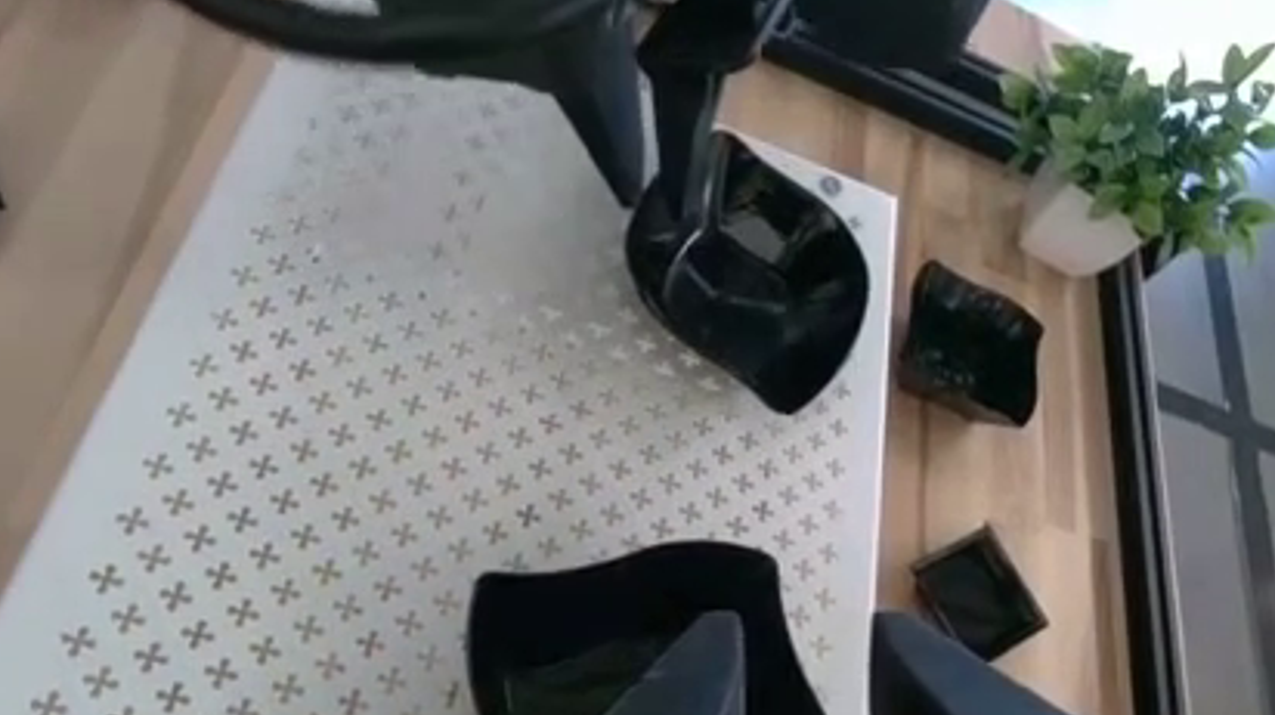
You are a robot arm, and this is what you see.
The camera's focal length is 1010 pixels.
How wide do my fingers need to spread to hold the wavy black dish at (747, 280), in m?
0.082 m

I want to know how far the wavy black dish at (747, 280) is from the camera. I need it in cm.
33.1 cm

